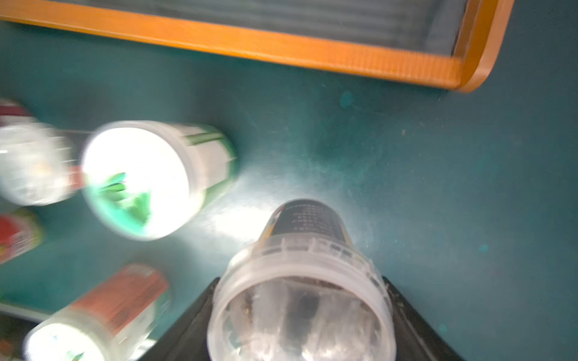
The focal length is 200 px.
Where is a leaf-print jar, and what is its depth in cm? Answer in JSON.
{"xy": [157, 169], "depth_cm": 14.2}
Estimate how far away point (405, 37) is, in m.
0.19
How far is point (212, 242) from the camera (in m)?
0.25
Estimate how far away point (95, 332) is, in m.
0.19
